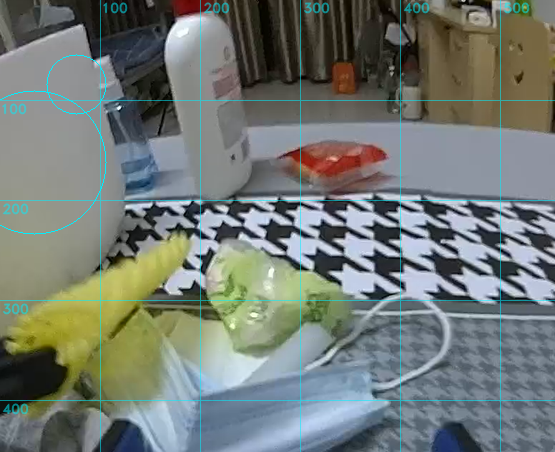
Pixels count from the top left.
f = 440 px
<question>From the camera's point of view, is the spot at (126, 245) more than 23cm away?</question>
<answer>Yes</answer>
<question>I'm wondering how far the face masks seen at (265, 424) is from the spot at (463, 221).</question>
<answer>Around 21.4cm</answer>
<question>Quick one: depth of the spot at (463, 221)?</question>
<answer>Around 28.6cm</answer>
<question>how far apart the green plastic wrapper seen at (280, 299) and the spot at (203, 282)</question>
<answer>Around 8.5cm</answer>
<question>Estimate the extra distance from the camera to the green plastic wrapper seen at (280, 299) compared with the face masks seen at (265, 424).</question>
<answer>Around 5.6cm</answer>
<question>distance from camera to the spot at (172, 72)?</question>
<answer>Around 29.6cm</answer>
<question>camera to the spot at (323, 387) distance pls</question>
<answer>Around 14.9cm</answer>
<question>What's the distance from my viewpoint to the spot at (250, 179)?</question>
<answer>Around 37.5cm</answer>
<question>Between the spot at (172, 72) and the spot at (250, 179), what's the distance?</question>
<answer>Around 11.8cm</answer>
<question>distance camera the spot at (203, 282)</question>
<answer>Around 26.2cm</answer>
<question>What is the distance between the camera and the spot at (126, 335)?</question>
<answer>Around 16.3cm</answer>
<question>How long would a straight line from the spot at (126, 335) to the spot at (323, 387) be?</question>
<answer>Around 7.9cm</answer>
